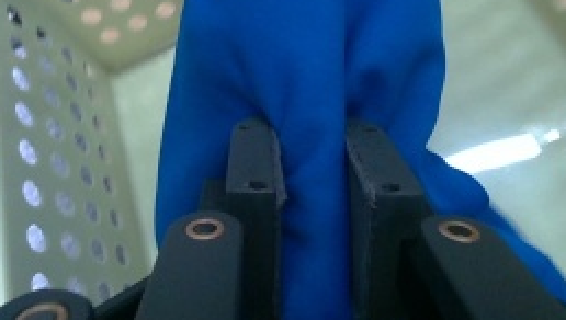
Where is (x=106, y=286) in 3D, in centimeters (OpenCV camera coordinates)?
(-6.5, 4.6, 17.5)

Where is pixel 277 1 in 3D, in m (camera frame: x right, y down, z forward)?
(-0.001, -0.033, 0.096)

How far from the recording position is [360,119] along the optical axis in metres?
0.110

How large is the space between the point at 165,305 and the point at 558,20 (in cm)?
19.4

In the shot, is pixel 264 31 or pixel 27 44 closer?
pixel 264 31

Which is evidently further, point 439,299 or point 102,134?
point 102,134

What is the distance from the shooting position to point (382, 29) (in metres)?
0.111

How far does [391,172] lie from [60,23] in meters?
0.183

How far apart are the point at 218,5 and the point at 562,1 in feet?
0.482

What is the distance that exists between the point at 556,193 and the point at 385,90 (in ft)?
0.347

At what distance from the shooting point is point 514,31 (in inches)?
7.93

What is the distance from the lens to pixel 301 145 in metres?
0.094

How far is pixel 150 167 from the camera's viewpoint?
226 millimetres

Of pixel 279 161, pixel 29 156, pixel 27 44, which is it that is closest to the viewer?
pixel 279 161

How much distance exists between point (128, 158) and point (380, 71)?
0.156 meters

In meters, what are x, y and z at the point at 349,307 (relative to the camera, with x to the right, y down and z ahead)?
(0.012, 0.026, 0.088)

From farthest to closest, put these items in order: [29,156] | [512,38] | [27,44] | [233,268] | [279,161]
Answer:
1. [512,38]
2. [27,44]
3. [29,156]
4. [279,161]
5. [233,268]

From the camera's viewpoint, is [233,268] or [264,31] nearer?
[233,268]

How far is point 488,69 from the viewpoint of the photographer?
200mm

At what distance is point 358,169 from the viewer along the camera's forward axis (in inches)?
3.37

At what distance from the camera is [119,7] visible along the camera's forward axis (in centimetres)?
21.3

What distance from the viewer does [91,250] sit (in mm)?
174

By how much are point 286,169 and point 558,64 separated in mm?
153
